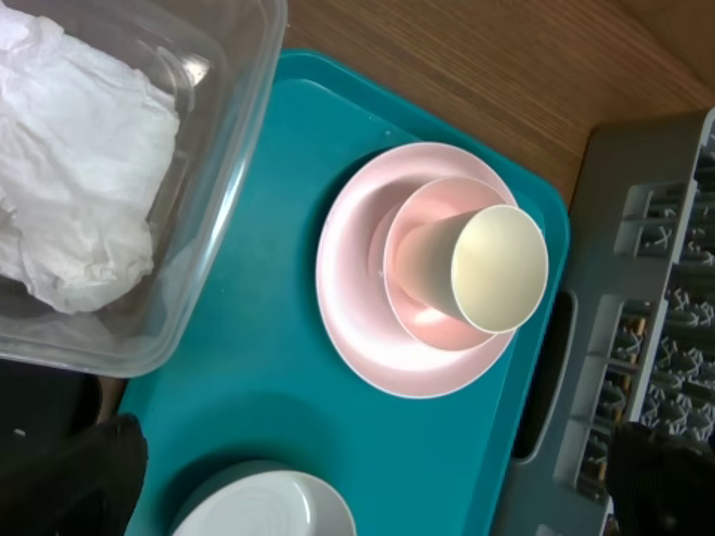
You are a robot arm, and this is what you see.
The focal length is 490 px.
the pink plate at [346, 298] depth	33.4 centimetres
the white cup at [499, 268] camera depth	28.8 centimetres
the teal serving tray at [243, 402] observed depth	31.9 centimetres
